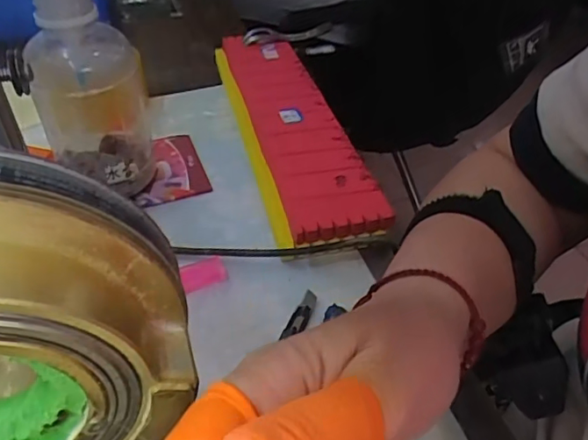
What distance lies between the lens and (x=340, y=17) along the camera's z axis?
806 millimetres

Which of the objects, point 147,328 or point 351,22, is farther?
point 351,22

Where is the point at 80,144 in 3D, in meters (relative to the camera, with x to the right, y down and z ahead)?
(-0.177, -0.063, 0.440)

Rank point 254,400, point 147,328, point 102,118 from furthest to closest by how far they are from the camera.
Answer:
point 102,118 → point 147,328 → point 254,400

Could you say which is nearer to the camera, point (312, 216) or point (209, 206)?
point (312, 216)

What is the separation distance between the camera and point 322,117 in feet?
1.57

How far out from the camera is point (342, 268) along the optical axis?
381 mm

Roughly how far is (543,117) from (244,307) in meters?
0.21

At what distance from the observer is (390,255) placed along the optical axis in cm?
39.8

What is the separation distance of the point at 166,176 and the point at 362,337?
0.34 meters

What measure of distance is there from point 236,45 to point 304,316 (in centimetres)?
35.2

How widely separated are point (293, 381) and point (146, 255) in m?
0.05

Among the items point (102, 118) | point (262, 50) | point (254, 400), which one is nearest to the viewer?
point (254, 400)

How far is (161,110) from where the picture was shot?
1.702ft

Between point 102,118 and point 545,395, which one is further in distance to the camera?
point 102,118

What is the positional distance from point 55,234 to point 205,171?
13.23 inches

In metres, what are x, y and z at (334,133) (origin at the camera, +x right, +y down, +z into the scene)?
(0.035, -0.075, 0.461)

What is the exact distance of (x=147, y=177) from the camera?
0.43 m

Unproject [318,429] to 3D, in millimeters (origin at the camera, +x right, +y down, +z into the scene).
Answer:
(5, 48, 120)

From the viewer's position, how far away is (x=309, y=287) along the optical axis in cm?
36.6

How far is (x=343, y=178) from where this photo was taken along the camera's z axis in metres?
0.41

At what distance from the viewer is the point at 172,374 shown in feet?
0.52

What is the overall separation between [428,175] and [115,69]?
90.2 cm
